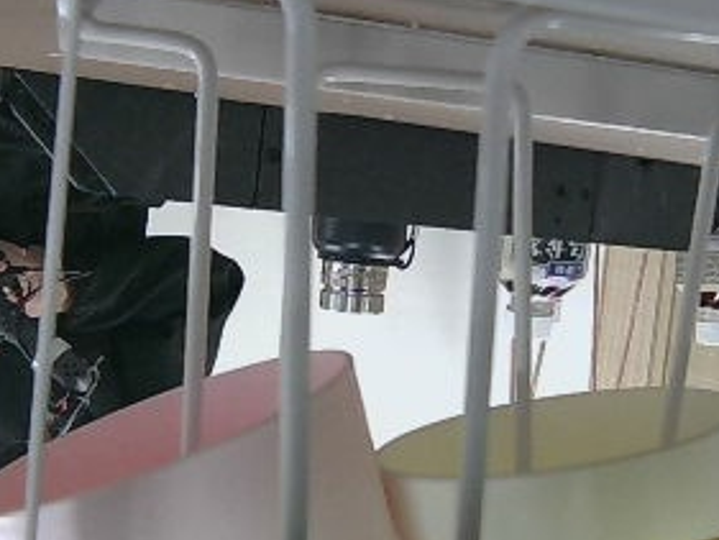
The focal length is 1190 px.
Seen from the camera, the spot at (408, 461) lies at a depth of 25 centimeters.
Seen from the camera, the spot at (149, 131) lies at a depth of 51 centimeters.
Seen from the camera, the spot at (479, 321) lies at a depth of 14 centimeters.
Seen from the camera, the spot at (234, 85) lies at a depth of 45 centimeters.
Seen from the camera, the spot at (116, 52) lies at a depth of 23 centimeters.
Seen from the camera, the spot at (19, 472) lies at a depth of 23 centimeters.
